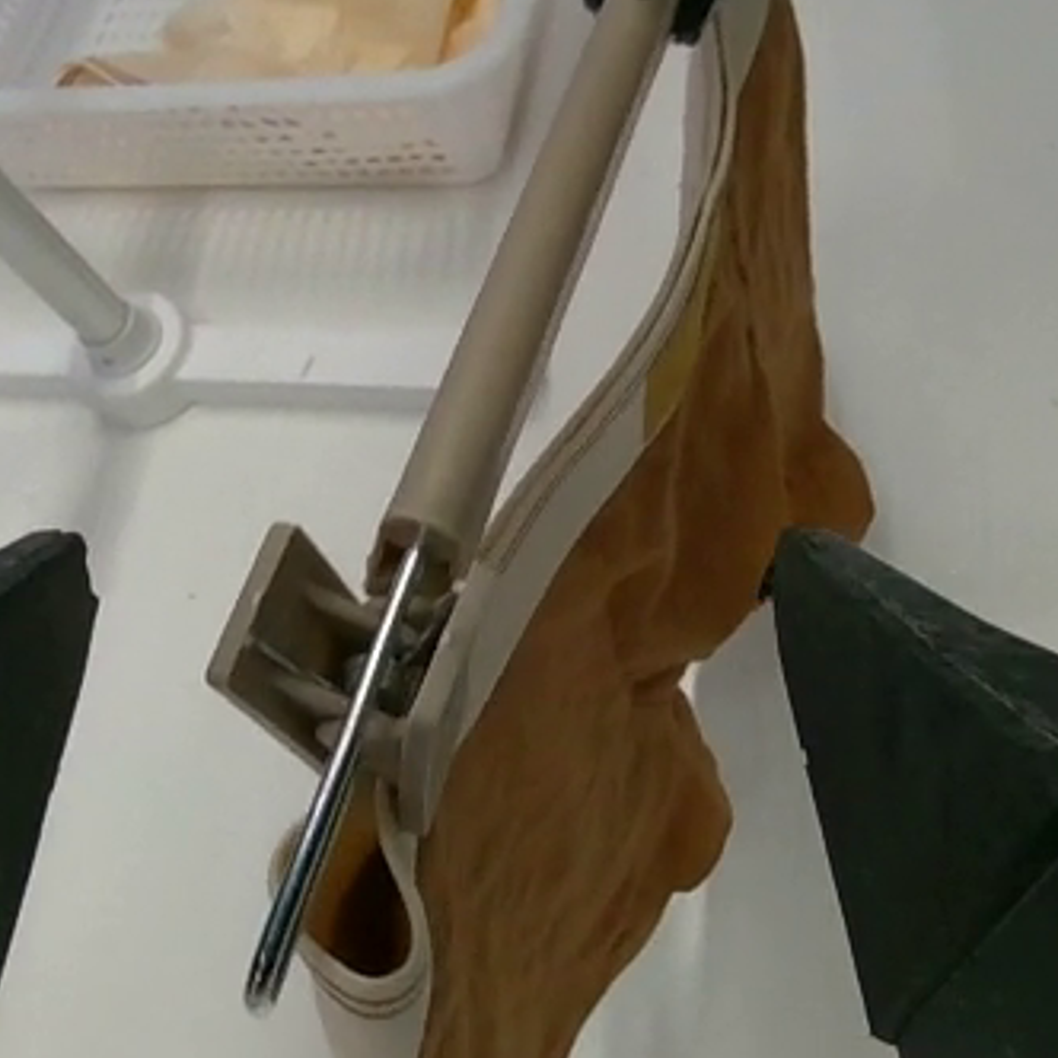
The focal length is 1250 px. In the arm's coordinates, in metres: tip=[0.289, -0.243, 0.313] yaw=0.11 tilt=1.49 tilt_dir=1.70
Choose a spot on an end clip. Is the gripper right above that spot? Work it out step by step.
End clip: at (317, 645)
Going straight down, the gripper lands at: (430, 551)
Offset right in the image ≈ -0.016 m
Offset up in the image ≈ -0.008 m
Image right, in the arm's axes = (cos(yaw), sin(yaw)) = (cos(0.11), sin(0.11)) = (0.994, 0.110)
Image up, in the arm's axes = (-sin(yaw), cos(yaw)) = (-0.110, 0.994)
Move = offset right * image right + offset up * image up = -0.016 * (0.994, 0.110) + (-0.008) * (-0.110, 0.994) = (-0.015, -0.010) m
Goal = tip + move = (0.289, -0.243) + (-0.015, -0.010) = (0.274, -0.253) m
Distance to move = sqrt((-0.015)^2 + (-0.010)^2) = 0.018 m
Lined up (within 0.02 m)? 0.018 < 0.02, so yes
